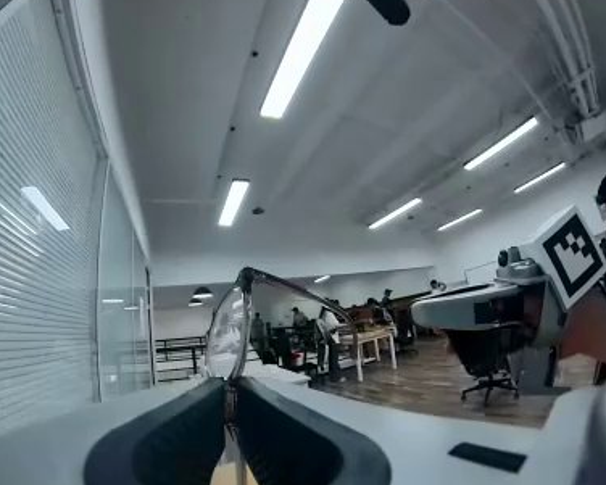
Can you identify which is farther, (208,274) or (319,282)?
(319,282)

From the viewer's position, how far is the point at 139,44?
1.537 meters

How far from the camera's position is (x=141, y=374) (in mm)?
1996

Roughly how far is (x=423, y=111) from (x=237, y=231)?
3.861 metres

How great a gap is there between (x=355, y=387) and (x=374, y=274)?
2978mm

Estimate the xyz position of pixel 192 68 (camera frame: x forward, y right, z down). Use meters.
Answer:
(1.987, -0.976, -1.778)

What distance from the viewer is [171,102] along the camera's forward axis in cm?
224.3

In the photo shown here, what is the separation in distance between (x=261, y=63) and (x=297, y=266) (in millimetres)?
3829

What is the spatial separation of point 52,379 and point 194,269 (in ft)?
13.520

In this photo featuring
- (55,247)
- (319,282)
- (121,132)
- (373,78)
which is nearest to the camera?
(55,247)

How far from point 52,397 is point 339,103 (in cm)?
377.5

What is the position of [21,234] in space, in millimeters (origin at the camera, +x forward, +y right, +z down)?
(354, -696, -37)

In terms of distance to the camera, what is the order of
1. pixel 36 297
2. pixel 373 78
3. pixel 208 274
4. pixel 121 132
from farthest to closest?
pixel 208 274 > pixel 373 78 > pixel 121 132 > pixel 36 297

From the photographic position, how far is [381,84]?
293.1cm

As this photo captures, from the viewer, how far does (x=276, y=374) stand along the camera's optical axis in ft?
7.416

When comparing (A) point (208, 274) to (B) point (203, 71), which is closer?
(B) point (203, 71)

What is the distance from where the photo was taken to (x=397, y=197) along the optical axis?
5856 millimetres

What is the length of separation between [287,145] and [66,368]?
12.204 feet

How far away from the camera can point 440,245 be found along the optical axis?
709.5 cm

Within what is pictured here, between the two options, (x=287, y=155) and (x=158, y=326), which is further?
(x=158, y=326)

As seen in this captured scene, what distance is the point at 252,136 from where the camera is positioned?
10.707ft

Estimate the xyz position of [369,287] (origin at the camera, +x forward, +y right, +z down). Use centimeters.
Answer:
(599.5, 162.9, 106.3)

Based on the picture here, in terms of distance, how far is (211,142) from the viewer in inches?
118.83
